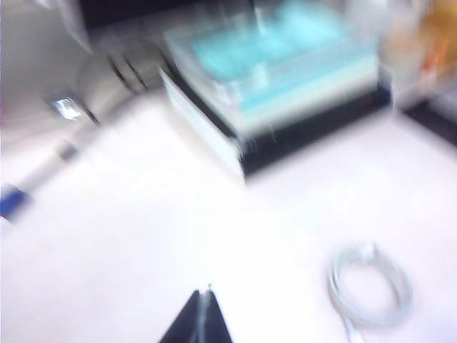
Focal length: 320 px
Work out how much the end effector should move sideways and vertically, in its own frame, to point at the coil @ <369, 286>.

5.6 in to the right, then 7.0 in down

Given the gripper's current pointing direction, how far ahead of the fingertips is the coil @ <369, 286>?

6.5 in

